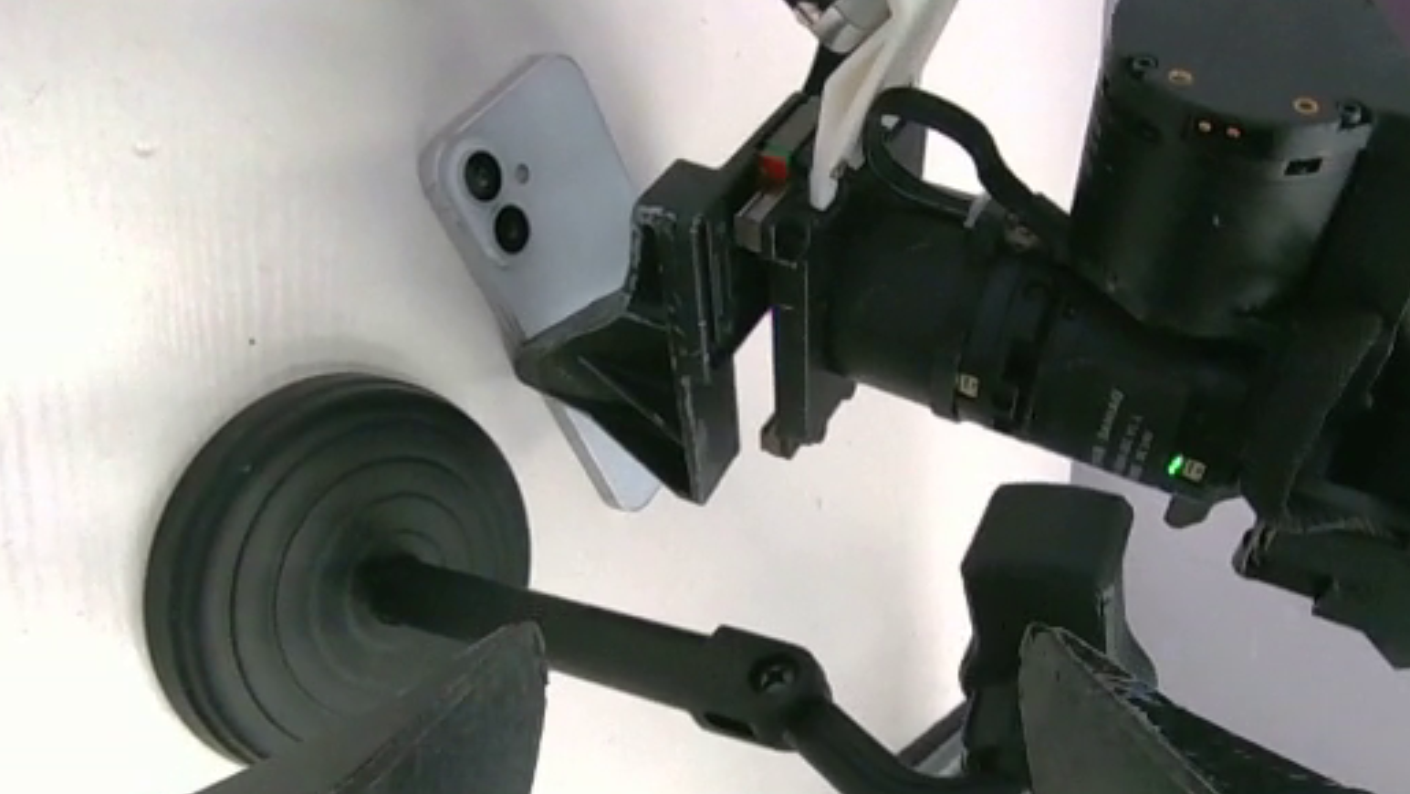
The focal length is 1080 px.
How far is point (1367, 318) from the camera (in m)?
0.214
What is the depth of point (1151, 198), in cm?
20.5
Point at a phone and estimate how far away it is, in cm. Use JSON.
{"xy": [532, 193], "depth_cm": 33.0}
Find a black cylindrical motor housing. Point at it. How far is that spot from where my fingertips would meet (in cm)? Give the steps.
Where the fingertips would meet: pixel (780, 647), depth ~ 14.9 cm
Black cylindrical motor housing: pixel (1252, 67), depth ~ 19.0 cm
Ahead = object depth - fingertip depth = 19.0 - 14.9 = 4.1 cm
Right of the fingertips ~ 8.4 cm
Down from the fingertips ~ -9.9 cm
Straight-line distance = sqrt(ahead**2 + right**2 + down**2) = sqrt(4.1**2 + 8.4**2 + (-9.9)**2) = 13.6 cm
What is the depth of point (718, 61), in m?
0.402
